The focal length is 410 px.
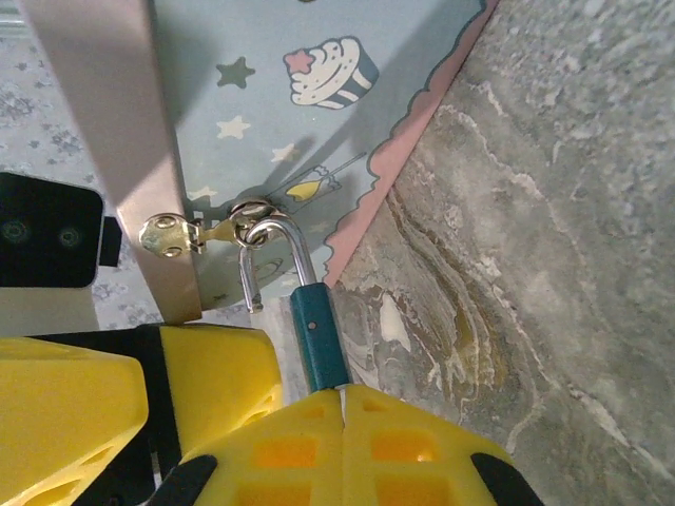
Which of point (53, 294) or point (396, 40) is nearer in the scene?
point (396, 40)

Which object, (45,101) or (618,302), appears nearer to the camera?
(618,302)

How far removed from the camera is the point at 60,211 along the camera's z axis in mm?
160

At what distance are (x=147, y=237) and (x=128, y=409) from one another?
1.50 inches

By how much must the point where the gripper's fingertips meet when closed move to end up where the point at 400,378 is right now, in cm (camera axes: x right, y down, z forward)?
(1.9, 0.7, 4.5)

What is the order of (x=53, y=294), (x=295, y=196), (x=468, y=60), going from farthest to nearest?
(x=53, y=294) → (x=295, y=196) → (x=468, y=60)

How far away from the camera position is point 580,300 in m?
0.07

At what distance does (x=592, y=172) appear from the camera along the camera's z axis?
6.1cm

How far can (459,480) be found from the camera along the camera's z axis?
5.7cm

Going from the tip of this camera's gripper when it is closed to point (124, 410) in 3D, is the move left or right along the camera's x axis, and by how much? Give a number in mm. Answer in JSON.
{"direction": "left", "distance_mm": 48}

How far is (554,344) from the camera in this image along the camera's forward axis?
73 millimetres

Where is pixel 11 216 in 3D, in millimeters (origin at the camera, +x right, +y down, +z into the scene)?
(-120, -13, 149)

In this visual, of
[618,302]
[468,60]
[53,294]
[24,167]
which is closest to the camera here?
[618,302]

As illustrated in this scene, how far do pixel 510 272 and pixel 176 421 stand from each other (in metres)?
0.12

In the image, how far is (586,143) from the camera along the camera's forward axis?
6.1cm

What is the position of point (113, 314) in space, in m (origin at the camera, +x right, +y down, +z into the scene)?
(-0.341, 0.094, 0.617)

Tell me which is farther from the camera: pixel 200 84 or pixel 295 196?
pixel 295 196

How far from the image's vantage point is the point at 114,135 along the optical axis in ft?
0.22

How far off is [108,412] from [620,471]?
0.315 feet

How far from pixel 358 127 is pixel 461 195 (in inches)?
1.08

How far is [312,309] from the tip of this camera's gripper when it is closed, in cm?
2.4

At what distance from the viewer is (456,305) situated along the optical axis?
0.10 meters

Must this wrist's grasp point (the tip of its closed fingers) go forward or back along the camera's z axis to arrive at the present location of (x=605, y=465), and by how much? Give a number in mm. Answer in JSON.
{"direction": "back", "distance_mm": 27}

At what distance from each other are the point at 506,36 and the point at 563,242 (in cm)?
3.8

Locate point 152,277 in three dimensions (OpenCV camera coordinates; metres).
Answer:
(-0.051, 0.007, 0.111)

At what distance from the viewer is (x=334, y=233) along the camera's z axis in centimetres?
13.8

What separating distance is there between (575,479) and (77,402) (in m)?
0.10
